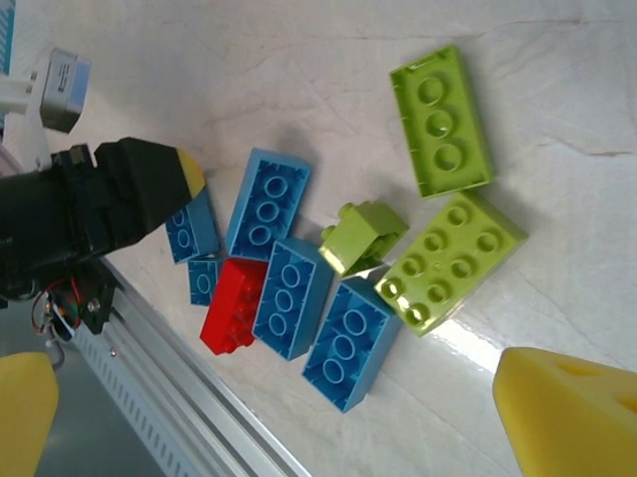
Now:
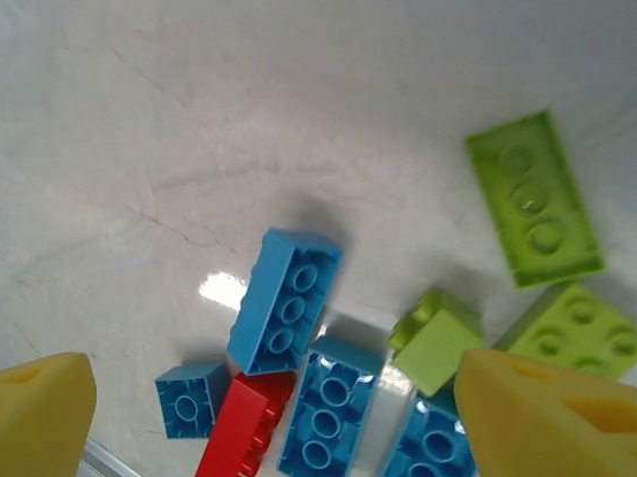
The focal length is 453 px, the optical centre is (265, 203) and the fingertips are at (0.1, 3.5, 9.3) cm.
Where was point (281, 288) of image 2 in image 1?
[252, 190]
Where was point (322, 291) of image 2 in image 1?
[294, 200]
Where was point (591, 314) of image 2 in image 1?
[466, 217]
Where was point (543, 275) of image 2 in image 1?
[443, 186]
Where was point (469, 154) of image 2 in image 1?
[393, 86]
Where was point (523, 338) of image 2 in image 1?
[418, 238]
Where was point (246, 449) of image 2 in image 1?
[232, 316]
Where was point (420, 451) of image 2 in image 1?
[342, 325]
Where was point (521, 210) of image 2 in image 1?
[432, 134]
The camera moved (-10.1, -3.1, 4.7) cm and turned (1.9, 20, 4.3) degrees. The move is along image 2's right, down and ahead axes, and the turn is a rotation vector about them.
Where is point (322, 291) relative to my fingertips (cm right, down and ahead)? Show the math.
Match in image 1: (294, 200)
Lens distortion: small
Without the rotation = (294, 200) rotated by (-1.9, -20, -4.3) degrees = (133, 219)
Parallax in x = 133 - 322 = -189 px
Pixels from centre = 133 - 265 = -132 px
Depth = (focal length * move right - pixels from centre * move ahead) / parallax = (453 * (-10.1) - (-132) * 4.7) / (-189) = (-4575.3 - (-620.4)) / (-189) = -3954.9 / (-189) = 20.9 cm
Right of the camera = (x - centre x) * depth / focal length = (322 - 265) * 20.9 / 453 = 2.6 cm
Down from the camera = (y - centre y) * depth / focal length = (291 - 203) * 20.9 / 453 = 4.1 cm
Offset = (right, down, depth) - fingertips = (2.6, 4.1, 20.9) - (0.1, 3.5, 9.3) = (2.5, 0.6, 11.6) cm
If I closed now, would that point be between the fingertips? no
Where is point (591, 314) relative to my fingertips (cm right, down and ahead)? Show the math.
Match in image 1: (466, 217)
Lens distortion: small
Without the rotation = (466, 217) rotated by (-1.9, -20, -4.3) degrees = (297, 222)
Parallax in x = 297 - 591 = -294 px
Pixels from centre = 297 - 265 = 32 px
Depth = (focal length * move right - pixels from centre * move ahead) / parallax = (453 * (-10.1) - 32 * 4.7) / (-294) = (-4575.3 - 150.4) / (-294) = -4725.7 / (-294) = 16.1 cm
Right of the camera = (x - centre x) * depth / focal length = (591 - 265) * 16.1 / 453 = 11.6 cm
Down from the camera = (y - centre y) * depth / focal length = (314 - 203) * 16.1 / 453 = 3.9 cm
Offset = (right, down, depth) - fingertips = (11.6, 3.9, 16.1) - (0.1, 3.5, 9.3) = (11.5, 0.4, 6.8) cm
If I closed now, would that point be between the fingertips? no
